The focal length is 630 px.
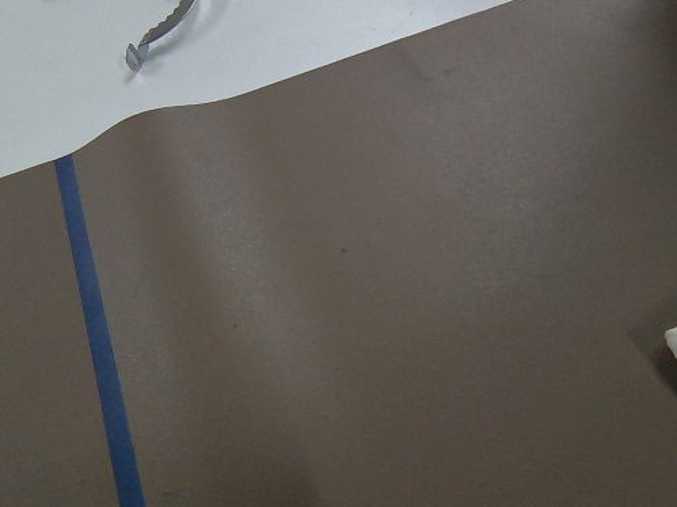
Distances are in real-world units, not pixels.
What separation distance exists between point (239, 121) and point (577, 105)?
0.181m

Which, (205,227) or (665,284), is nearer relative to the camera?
(665,284)

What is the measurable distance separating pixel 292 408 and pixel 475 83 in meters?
0.200

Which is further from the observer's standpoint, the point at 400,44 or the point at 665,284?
the point at 400,44

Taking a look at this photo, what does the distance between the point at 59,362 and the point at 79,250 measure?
5.8cm

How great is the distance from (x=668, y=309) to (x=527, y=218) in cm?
7.2

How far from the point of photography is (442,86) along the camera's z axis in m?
0.346

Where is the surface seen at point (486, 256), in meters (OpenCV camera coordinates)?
(0.069, 0.002, 0.296)

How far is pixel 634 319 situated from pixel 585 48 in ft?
0.530

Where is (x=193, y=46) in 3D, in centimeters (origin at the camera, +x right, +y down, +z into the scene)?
(-12.1, -17.2, 52.1)

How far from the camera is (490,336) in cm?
27.8

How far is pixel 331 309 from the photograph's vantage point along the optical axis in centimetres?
28.9

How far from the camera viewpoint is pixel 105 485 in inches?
10.29

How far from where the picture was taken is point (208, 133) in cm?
34.3

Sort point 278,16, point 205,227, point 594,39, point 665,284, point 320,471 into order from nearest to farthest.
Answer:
point 320,471 < point 665,284 < point 205,227 < point 594,39 < point 278,16

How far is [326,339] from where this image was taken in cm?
28.3

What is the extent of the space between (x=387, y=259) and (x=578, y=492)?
0.125 m

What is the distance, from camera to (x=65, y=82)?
51.4 cm

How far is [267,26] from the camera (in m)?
0.527

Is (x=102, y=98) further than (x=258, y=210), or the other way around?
(x=102, y=98)

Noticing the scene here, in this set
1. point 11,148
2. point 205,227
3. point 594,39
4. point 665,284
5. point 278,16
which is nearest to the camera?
point 665,284

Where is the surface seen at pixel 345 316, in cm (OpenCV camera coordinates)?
(0.3, 2.9, 28.7)

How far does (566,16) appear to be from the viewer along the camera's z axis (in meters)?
0.362
